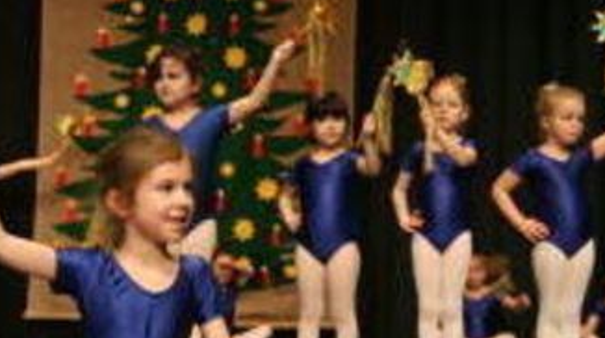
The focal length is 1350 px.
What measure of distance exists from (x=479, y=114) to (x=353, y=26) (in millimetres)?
1041

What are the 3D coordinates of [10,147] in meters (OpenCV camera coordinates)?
(-1.99, -0.15, 9.21)

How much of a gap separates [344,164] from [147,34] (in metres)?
3.89

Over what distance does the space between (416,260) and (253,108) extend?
1082 mm

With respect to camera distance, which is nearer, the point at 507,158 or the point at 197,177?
the point at 197,177

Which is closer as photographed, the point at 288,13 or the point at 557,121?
the point at 557,121

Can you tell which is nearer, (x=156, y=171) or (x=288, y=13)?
(x=156, y=171)

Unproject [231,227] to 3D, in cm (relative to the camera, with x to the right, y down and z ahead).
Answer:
(-48, 39, 896)

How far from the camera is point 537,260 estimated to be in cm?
549

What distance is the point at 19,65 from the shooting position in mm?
9323

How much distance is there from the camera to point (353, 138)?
9.13 meters

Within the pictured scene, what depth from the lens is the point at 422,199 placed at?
5.50 metres

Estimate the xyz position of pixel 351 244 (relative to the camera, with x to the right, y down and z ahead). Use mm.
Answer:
(204, 312, 5581)

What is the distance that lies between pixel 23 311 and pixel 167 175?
6482 millimetres

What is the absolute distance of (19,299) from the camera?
9.09m

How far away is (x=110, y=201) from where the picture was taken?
2936 millimetres

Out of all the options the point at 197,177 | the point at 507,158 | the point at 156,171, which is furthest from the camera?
the point at 507,158

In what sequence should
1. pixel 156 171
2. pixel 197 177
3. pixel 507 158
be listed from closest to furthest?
pixel 156 171 → pixel 197 177 → pixel 507 158

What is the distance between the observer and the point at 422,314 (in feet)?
18.3

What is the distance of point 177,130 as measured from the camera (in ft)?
16.6

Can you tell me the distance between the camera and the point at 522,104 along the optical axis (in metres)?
9.03

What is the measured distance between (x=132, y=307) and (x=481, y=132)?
250 inches

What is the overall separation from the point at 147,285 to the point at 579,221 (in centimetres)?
292
